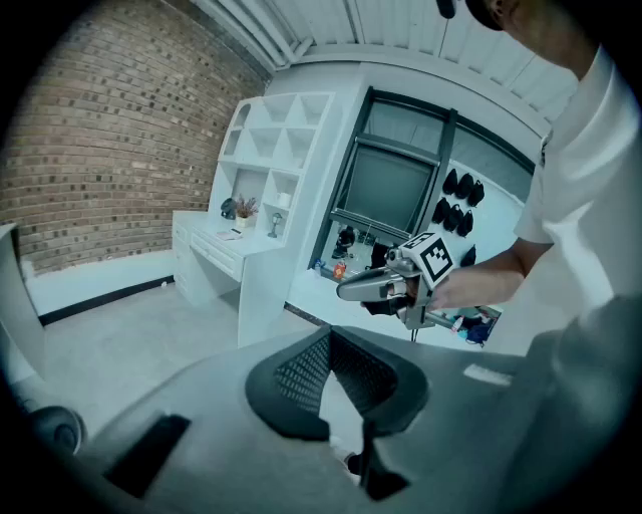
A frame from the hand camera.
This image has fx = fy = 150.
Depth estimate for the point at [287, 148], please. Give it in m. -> About 1.02 metres
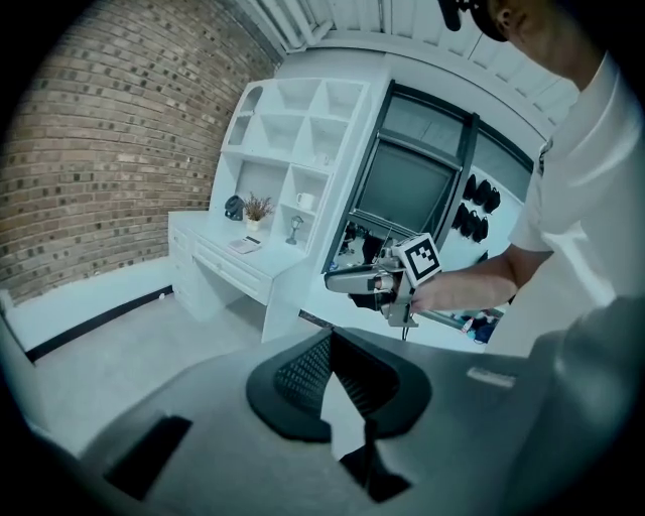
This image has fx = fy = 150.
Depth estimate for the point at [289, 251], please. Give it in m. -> About 0.88 metres
